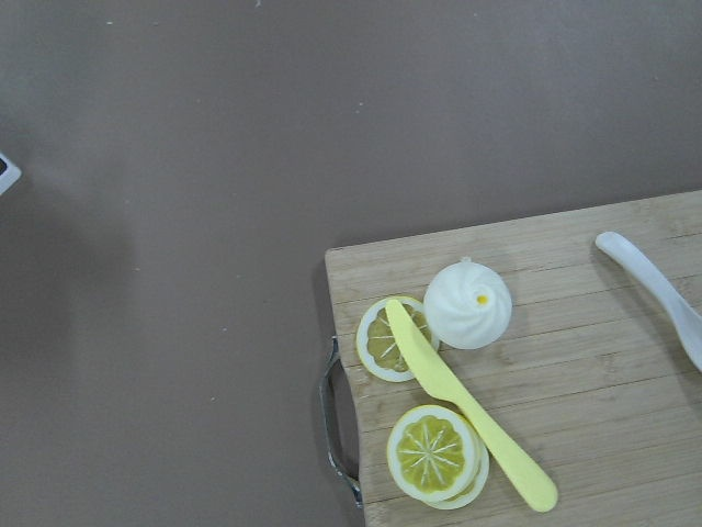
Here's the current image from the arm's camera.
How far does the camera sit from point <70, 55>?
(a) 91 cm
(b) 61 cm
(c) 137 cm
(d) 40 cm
(d) 40 cm
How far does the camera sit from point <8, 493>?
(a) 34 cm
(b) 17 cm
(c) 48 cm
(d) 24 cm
(a) 34 cm
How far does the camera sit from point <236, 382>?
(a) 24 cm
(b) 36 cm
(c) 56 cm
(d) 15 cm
(b) 36 cm
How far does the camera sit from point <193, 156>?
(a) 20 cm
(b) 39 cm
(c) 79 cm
(b) 39 cm
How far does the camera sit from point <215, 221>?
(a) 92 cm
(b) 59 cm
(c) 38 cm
(c) 38 cm
